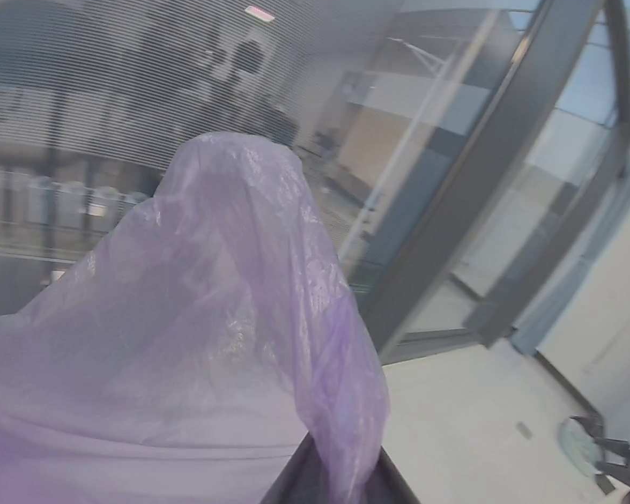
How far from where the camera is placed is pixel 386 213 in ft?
2.51

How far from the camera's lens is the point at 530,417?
49.66 inches

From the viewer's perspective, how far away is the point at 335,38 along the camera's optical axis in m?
0.48

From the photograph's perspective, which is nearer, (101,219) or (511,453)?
(101,219)

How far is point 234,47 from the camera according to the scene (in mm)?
425

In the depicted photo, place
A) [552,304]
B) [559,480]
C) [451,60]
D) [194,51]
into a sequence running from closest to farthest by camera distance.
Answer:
[194,51] → [451,60] → [559,480] → [552,304]

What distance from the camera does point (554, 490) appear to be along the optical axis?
74.6 centimetres

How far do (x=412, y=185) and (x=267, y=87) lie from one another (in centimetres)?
45.6

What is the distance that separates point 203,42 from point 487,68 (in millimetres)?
704

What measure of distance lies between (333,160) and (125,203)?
0.44m

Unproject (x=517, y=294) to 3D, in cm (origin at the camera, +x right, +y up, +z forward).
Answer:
(148.0, -27.9, 173.7)

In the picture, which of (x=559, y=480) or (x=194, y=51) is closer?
(x=194, y=51)

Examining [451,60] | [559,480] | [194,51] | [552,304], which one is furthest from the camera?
[552,304]

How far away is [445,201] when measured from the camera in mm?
756

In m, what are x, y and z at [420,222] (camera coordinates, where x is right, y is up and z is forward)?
(0.316, 0.092, 0.810)

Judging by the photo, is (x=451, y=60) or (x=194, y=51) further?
(x=451, y=60)

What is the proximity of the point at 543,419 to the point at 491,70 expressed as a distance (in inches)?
79.82

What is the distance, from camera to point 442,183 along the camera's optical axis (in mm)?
768

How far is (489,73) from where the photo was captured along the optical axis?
62.5 cm

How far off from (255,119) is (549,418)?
236.6 cm

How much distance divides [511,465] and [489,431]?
19.3cm

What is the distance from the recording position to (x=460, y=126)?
0.69 meters

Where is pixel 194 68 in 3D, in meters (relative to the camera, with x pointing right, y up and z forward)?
(-0.206, 0.316, 0.417)
